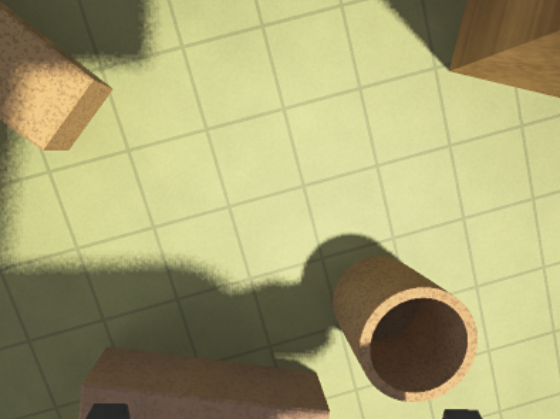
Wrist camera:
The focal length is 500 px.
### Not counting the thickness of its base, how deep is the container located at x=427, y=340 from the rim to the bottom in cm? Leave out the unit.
4

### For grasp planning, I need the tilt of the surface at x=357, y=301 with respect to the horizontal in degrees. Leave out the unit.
89

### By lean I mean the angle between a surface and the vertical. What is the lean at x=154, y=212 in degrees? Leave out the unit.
90

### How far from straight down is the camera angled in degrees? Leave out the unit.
8

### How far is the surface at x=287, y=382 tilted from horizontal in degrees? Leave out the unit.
90

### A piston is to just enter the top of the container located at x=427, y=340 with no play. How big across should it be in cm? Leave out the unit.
3

